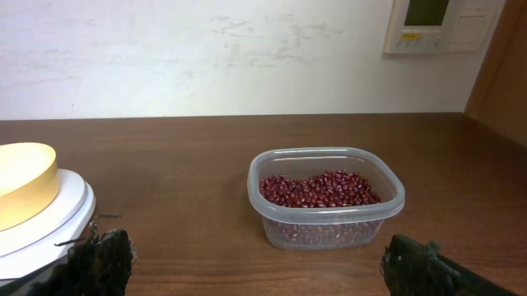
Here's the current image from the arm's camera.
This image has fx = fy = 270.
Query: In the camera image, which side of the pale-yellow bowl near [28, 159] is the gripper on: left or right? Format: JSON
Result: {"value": "right"}
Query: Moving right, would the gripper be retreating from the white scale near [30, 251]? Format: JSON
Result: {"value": true}
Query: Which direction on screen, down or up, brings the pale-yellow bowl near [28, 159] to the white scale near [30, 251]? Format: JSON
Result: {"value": "down"}
